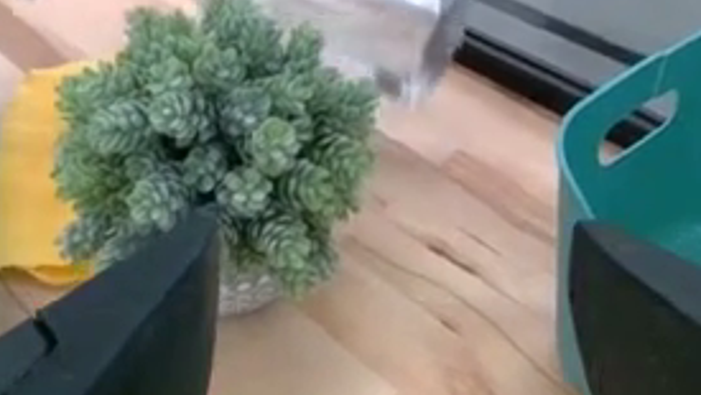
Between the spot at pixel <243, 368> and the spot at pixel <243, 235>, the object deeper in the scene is the spot at pixel <243, 368>.
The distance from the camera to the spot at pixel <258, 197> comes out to 0.314 metres.
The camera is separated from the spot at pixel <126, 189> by 0.331 metres.
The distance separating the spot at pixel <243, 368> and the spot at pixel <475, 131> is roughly 0.222 metres.
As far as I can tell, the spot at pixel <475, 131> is 0.526 metres from the camera.
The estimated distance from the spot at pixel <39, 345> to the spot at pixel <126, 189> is 0.268 metres.
